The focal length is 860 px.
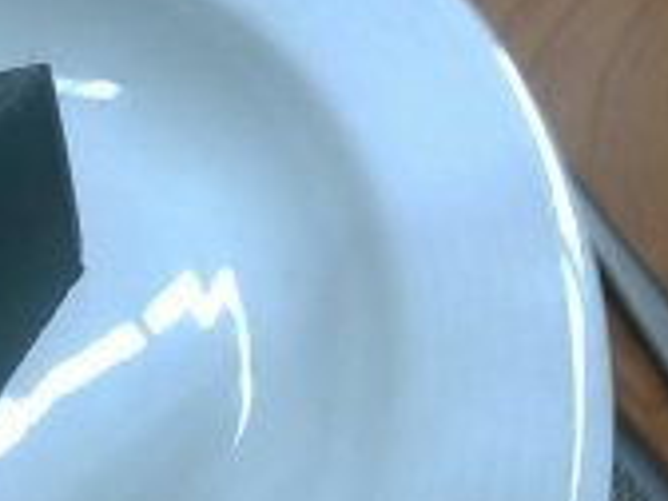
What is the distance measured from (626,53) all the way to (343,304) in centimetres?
9.1

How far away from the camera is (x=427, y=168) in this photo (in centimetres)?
14.5

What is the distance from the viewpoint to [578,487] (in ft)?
0.409

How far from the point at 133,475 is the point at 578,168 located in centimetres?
10.2

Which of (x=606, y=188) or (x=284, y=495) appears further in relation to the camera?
(x=606, y=188)

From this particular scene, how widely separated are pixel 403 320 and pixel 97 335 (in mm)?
54

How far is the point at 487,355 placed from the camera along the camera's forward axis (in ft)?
0.440

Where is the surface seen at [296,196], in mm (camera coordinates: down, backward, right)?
(-10, -158, -6)

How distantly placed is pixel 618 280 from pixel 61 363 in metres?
0.102

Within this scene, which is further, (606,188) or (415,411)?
(606,188)

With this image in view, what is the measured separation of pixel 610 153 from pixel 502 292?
0.190ft

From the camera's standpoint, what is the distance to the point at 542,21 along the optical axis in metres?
0.188

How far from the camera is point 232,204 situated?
0.163 metres

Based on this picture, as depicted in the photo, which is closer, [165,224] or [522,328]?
[522,328]

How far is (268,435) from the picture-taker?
15.0cm

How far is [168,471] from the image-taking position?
149 mm

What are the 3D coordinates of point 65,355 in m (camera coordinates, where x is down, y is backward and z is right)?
(0.017, -0.155, -0.045)

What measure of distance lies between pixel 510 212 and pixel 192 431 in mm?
64

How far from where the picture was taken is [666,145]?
0.178 metres

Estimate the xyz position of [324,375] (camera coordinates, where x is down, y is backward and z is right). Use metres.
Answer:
(0.021, -0.150, -0.001)

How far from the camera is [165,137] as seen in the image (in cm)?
16.7
